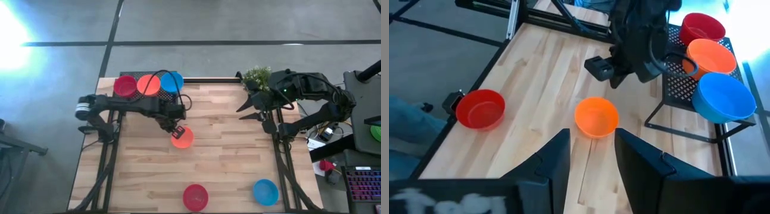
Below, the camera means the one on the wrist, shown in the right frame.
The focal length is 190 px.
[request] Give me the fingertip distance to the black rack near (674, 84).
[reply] Distance is 0.447 meters.
